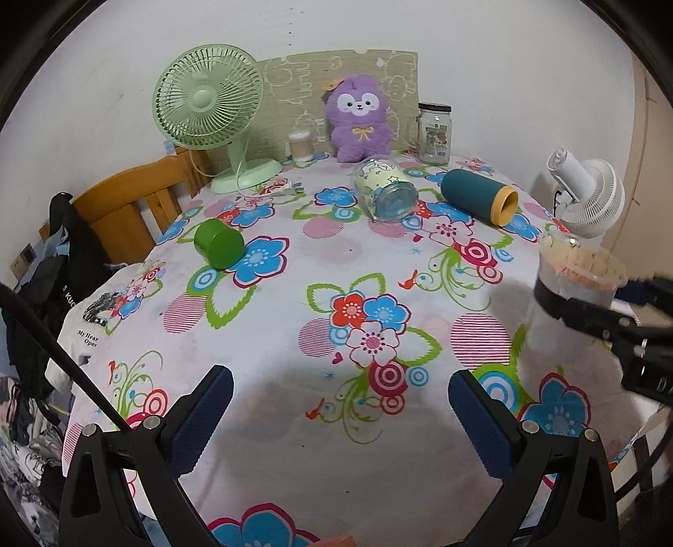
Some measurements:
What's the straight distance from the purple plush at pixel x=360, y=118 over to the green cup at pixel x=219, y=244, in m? I get 0.412 m.
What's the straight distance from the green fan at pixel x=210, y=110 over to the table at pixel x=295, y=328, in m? I get 0.408 m.
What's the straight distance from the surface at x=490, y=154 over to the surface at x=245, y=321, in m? I get 0.780 m.
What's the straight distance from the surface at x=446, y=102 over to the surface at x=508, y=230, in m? I get 0.457 m.
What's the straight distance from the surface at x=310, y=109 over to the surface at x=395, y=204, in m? I get 0.421 m.
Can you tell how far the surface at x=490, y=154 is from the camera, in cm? Close to 58.8 cm.
